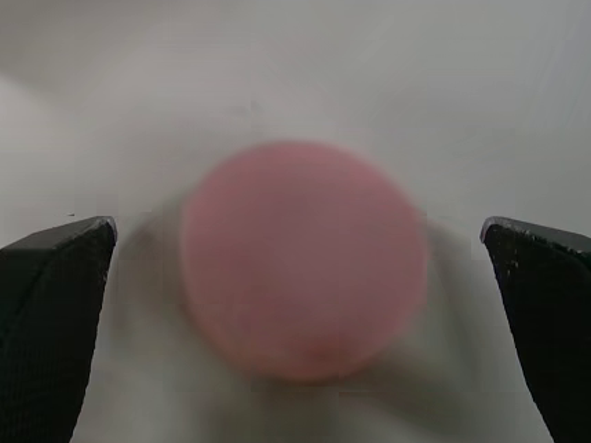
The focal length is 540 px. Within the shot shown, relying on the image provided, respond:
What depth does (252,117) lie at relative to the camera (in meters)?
0.15

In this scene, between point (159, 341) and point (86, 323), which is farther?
point (159, 341)

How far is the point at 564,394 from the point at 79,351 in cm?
7.0

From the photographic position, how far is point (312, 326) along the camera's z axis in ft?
0.38

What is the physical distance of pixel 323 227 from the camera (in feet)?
0.41

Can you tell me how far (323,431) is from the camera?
11.2 cm

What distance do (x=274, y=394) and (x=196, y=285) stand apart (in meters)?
0.03

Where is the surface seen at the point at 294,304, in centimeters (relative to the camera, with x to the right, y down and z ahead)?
(-0.1, 1.7, 11.6)

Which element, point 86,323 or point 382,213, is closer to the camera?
point 86,323

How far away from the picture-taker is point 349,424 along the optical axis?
0.11 meters

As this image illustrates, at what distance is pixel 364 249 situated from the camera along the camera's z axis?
0.12m

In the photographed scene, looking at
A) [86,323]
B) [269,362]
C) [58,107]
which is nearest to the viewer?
[86,323]

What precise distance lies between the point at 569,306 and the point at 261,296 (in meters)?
0.06

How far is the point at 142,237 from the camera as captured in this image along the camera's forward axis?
12.6 centimetres

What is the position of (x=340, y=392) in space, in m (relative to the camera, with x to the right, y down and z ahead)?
(0.009, 0.035, 0.115)

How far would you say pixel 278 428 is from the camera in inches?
4.37

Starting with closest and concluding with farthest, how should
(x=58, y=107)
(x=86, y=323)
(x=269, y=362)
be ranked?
(x=86, y=323) → (x=269, y=362) → (x=58, y=107)

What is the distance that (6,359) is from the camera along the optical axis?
0.06 metres

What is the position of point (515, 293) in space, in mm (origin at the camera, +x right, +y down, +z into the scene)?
(36, 12, 94)

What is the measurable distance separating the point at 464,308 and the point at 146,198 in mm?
79

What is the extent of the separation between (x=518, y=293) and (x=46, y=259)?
0.242ft

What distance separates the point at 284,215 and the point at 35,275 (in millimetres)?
66

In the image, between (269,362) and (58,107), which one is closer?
(269,362)
